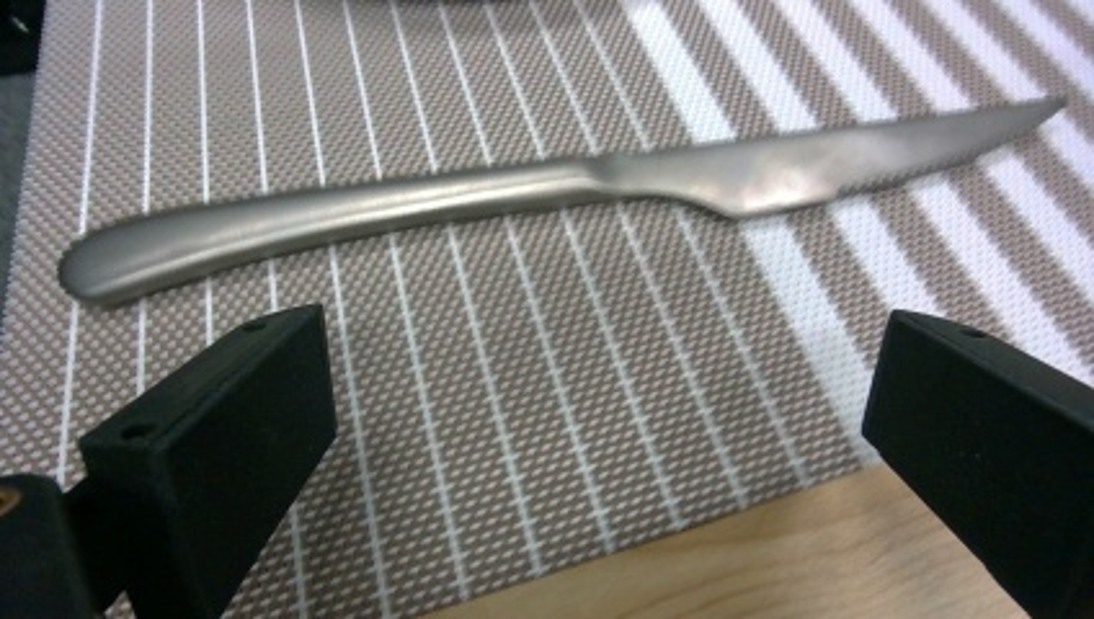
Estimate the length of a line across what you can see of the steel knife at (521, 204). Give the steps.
Real size ≈ 22.7 cm
Opposite edges: (61, 268), (1032, 133)
Size in the image = sqrt((1032 - 61)^2 + (268 - 133)^2) = 980 px
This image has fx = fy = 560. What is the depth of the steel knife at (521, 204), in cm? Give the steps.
Distance = focal length * real size / size in the image = 560 * 22.7 / 980 = 13.0 cm
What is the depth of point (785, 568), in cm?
9.5
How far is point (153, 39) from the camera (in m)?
0.14
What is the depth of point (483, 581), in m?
0.09
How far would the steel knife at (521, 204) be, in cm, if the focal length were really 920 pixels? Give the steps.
Distance = focal length * real size / size in the image = 920 * 22.7 / 980 = 21.3 cm
